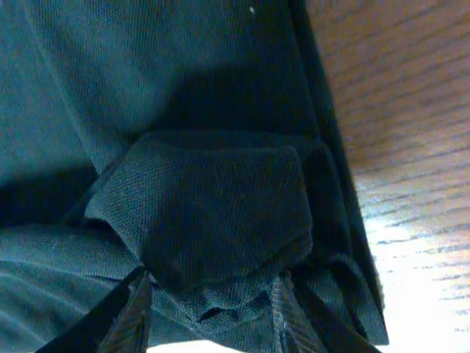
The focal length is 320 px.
From the current fingertip position, the black cloth at 168,89 is reached by moving 0.6 inches to the left, 2.1 inches up and 1.5 inches forward.
